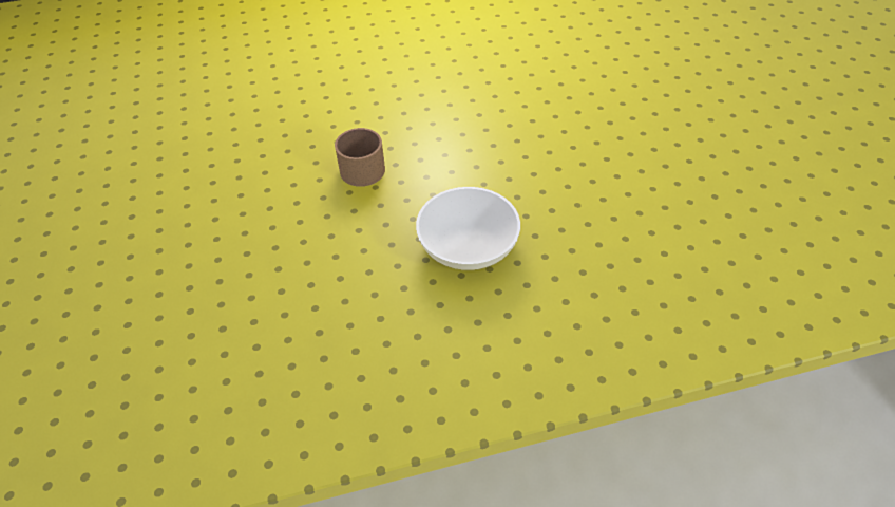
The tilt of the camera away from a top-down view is 40 deg.
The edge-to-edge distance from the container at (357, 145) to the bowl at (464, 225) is 0.102 m.
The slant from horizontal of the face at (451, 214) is 41 deg.
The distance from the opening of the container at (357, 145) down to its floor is 0.044 m.
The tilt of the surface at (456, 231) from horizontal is 1 deg.
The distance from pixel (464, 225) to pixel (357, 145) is 0.195 m.
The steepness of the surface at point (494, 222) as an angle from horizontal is 39 deg.
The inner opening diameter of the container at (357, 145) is 0.055 m.
